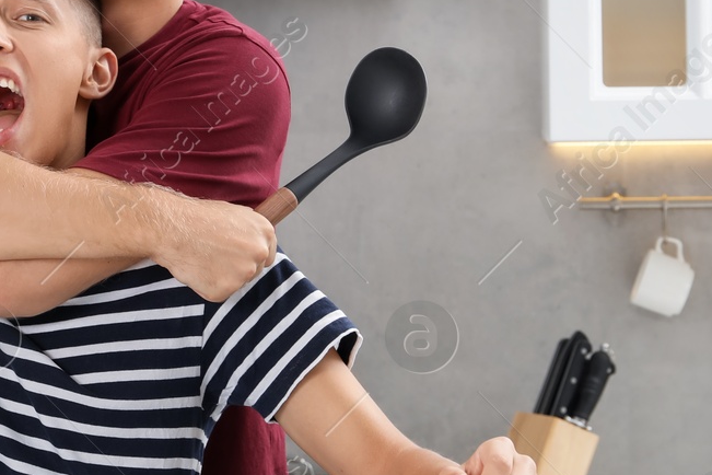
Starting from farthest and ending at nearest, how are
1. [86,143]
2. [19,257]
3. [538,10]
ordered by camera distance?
1. [538,10]
2. [86,143]
3. [19,257]

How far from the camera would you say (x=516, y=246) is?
238 cm

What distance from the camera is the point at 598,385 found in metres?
2.11

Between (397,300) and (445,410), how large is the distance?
0.64 feet

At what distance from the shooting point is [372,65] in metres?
1.70

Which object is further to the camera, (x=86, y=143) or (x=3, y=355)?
(x=86, y=143)

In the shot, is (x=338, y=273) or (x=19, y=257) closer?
(x=19, y=257)

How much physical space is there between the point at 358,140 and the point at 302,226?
71cm

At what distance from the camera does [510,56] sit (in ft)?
7.70

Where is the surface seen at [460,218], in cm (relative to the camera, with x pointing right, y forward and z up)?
(17, 237, 3)

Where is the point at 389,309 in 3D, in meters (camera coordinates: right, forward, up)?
(0.05, 2.37, -0.12)

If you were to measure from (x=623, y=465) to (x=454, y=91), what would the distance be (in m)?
0.66

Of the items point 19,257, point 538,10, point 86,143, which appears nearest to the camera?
point 19,257

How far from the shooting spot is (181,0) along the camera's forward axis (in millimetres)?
1110

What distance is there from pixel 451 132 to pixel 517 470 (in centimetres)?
166

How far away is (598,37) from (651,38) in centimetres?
9

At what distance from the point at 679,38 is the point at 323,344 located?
1.48 meters

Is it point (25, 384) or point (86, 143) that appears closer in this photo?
point (25, 384)

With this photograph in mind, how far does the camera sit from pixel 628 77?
2.20 metres

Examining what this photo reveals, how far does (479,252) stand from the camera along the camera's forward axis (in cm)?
238

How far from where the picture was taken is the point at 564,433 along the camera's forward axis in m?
2.09

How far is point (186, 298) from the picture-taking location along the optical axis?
90 cm

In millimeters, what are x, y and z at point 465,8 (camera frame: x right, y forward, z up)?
(180, 2340, 378)
